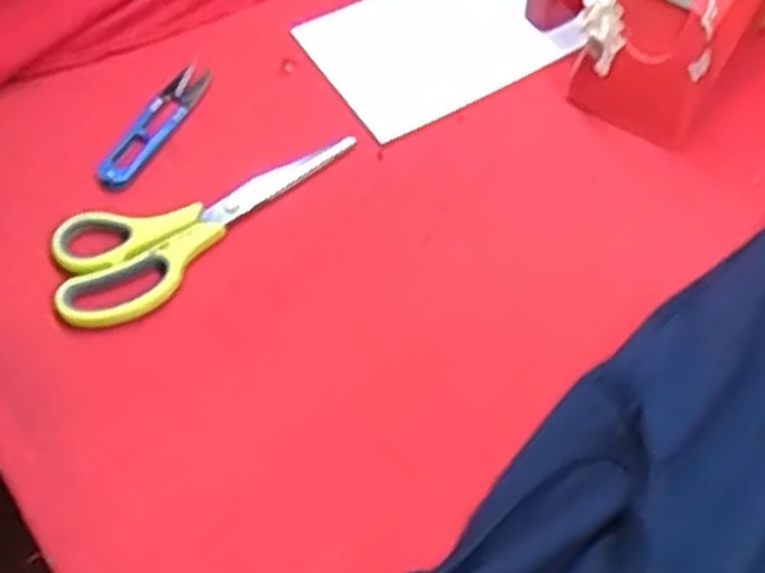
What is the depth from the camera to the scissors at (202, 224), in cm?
56.9
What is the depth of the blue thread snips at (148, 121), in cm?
60.3
